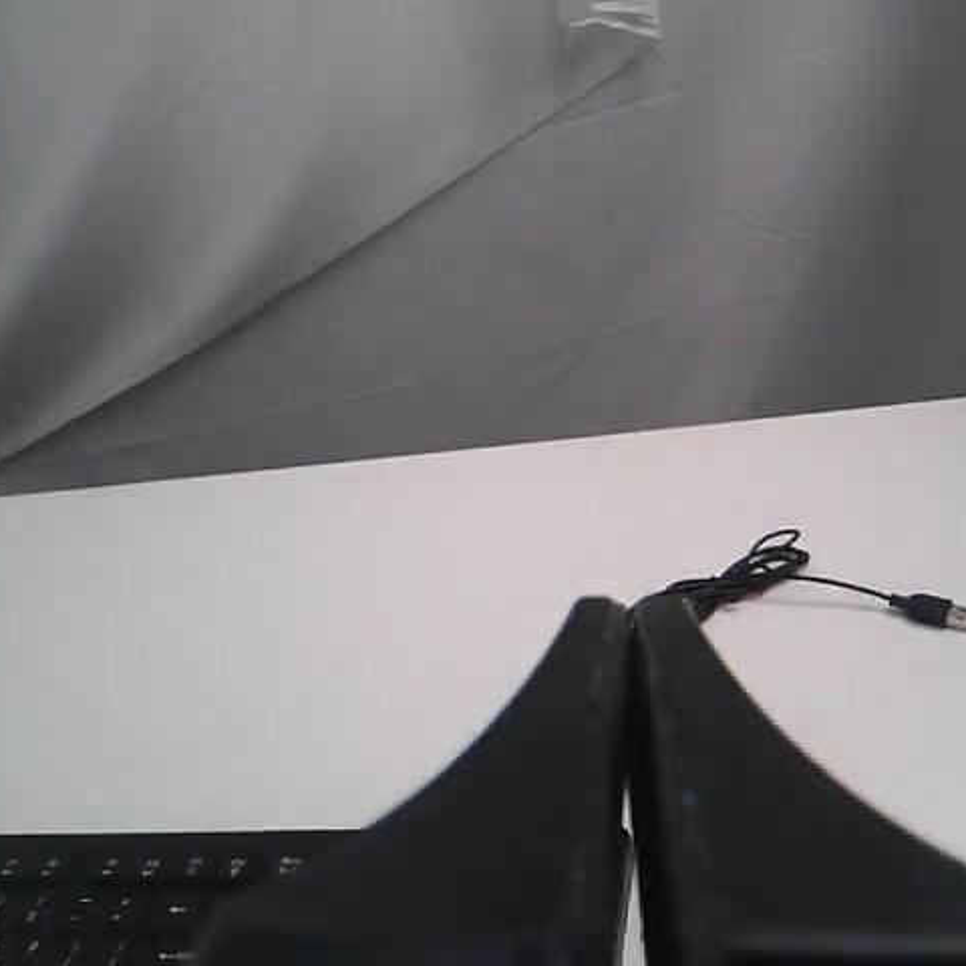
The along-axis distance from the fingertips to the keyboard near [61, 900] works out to 212 mm.
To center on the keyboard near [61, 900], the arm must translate left.
